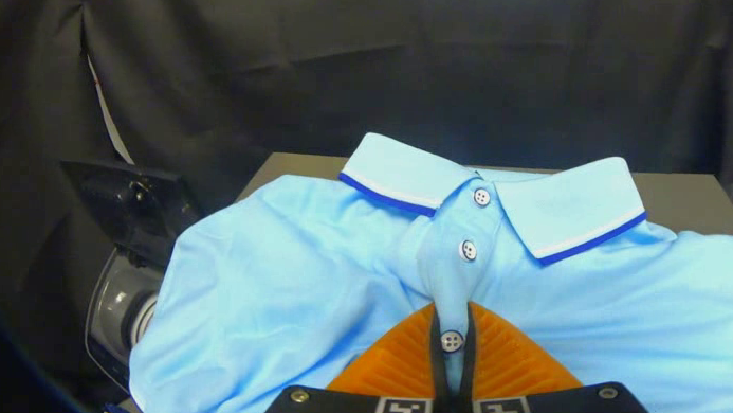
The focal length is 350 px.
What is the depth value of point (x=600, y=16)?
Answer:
Maybe 45.1 centimetres.
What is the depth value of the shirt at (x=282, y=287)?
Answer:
Maybe 17.2 centimetres.
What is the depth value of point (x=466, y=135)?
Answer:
Maybe 73.3 centimetres.
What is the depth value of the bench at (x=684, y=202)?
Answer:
Maybe 16.7 centimetres.
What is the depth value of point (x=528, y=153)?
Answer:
Maybe 72.4 centimetres.
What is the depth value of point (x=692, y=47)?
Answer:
Maybe 41.0 centimetres.
